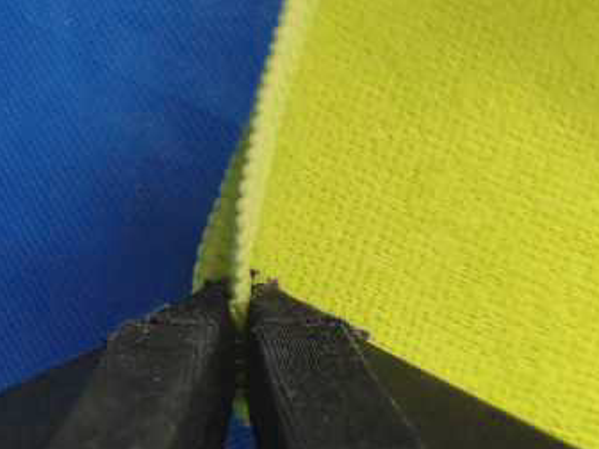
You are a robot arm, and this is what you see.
### What's the spatial distance between the point at [548, 405] and the towel at pixel [535, 159] (centimeters)?
3.7 cm.

### What depth would a depth sensor at the camera report for the point at [528, 79] (centimeters)?
17.6 cm.

